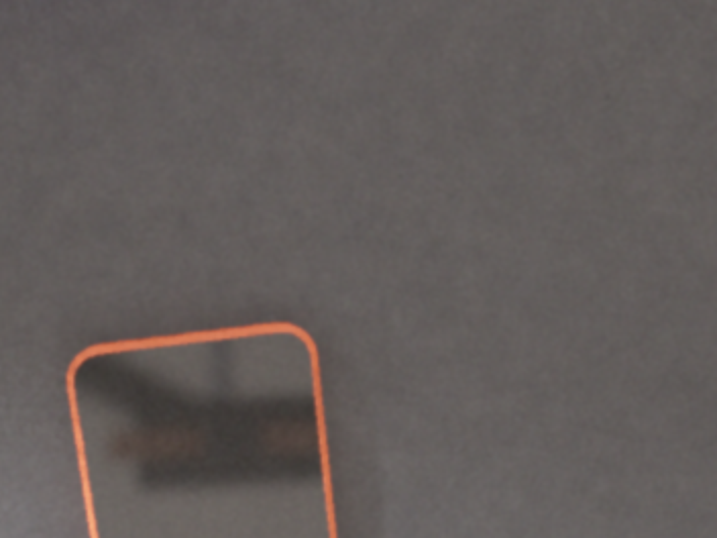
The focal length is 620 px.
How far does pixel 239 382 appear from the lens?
0.559 feet

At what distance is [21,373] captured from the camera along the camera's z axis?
16.4 cm

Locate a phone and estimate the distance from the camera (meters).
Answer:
(206, 526), 0.168 meters

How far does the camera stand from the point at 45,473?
166 mm

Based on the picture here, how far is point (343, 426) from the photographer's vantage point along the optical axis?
0.608 ft

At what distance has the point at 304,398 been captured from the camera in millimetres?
174

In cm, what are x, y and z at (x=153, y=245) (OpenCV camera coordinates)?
(-5.9, -0.7, 17.3)

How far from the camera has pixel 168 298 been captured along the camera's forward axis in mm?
174

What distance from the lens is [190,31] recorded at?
176 millimetres

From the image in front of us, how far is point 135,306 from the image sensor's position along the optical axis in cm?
17.2
